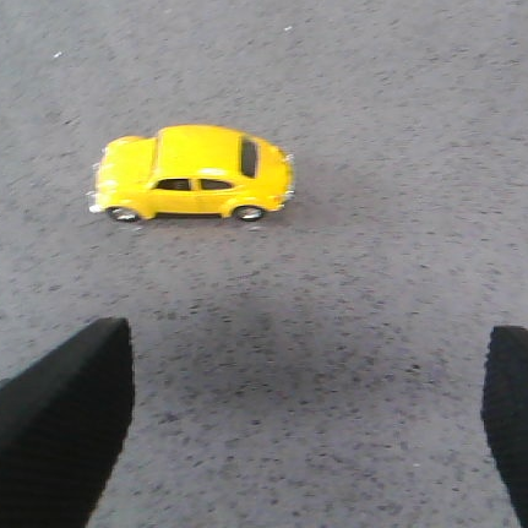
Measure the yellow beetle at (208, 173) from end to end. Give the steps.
Real size ≈ 10.7 cm
Endpoints: (96, 173), (293, 173)
Size in the image = 293 − 96 = 197 px
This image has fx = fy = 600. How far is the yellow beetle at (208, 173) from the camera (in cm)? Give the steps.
Depth = focal length × real size ÷ size in the image = 600 × 10.7 ÷ 197 = 32.6 cm
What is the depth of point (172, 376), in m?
0.292
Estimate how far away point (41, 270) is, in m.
0.324
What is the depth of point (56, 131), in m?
0.373
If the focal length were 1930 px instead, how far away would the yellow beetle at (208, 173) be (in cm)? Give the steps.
Depth = focal length × real size ÷ size in the image = 1930 × 10.7 ÷ 197 = 104.8 cm
